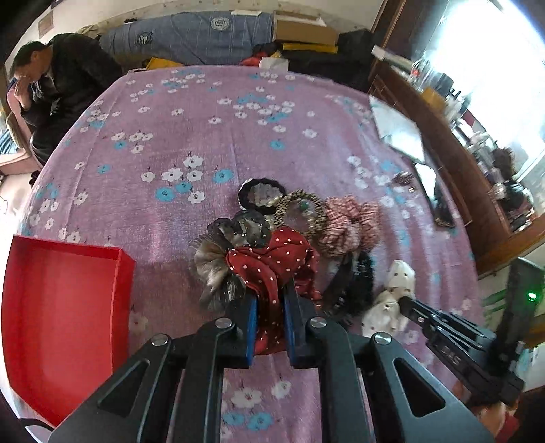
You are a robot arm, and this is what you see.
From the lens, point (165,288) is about 18.7 cm away.
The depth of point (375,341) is 6.4 cm.
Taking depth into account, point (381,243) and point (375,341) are 22.9 cm apart.
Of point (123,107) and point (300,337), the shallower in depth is point (300,337).
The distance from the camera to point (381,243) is 26.1 cm.
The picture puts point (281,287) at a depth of 11.0 cm.
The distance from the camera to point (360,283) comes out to 19.3 cm.
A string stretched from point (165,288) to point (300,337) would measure 16.7 cm.
